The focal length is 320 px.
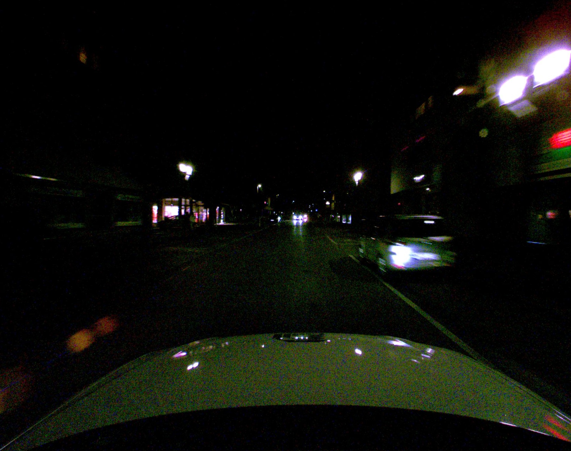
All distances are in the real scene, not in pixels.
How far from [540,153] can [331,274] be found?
7287 millimetres

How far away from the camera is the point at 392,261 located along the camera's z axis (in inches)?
277

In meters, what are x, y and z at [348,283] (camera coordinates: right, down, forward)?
(1.41, 1.28, 7.07)

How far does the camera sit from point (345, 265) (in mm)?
9545

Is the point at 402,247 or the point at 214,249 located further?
the point at 214,249

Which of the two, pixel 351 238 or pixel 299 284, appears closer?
pixel 299 284

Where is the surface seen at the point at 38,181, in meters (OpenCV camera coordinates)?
(-11.84, -2.07, 15.62)

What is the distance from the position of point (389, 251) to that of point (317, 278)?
177 centimetres

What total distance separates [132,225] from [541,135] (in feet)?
78.1

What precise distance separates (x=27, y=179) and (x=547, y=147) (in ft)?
67.3

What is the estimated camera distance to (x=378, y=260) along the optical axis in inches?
308

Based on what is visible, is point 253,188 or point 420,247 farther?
point 253,188

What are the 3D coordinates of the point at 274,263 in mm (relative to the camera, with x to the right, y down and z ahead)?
(-312, 1185, 10128)

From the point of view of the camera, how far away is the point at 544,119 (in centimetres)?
935

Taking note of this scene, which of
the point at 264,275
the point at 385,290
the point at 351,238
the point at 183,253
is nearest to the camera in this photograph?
the point at 385,290

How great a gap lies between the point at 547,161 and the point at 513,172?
1.72 metres

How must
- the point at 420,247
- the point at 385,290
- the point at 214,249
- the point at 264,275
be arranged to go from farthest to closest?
the point at 214,249 > the point at 264,275 > the point at 420,247 > the point at 385,290

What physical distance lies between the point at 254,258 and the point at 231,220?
46.4 m

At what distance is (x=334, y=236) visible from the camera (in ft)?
72.1

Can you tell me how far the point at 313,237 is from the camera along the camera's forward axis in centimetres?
2160

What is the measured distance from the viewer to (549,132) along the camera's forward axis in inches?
355

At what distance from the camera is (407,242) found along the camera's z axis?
6.99 m

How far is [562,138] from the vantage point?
8358mm
